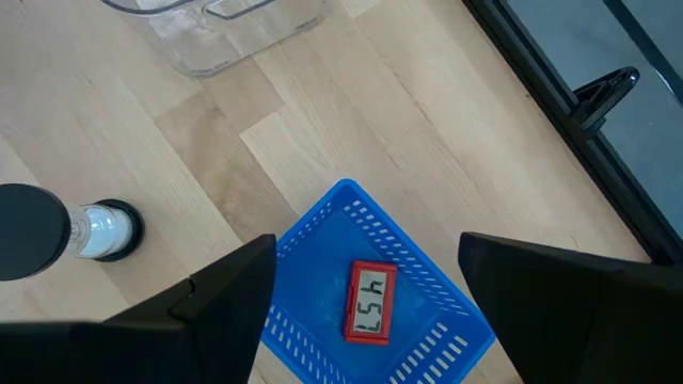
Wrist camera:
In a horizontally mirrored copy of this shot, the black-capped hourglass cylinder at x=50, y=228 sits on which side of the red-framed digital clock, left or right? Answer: right
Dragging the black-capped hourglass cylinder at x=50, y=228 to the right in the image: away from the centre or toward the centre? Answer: toward the centre
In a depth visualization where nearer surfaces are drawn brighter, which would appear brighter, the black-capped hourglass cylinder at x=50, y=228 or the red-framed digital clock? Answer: the black-capped hourglass cylinder
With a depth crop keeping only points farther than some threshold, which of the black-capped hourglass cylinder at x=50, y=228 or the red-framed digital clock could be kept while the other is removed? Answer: the red-framed digital clock
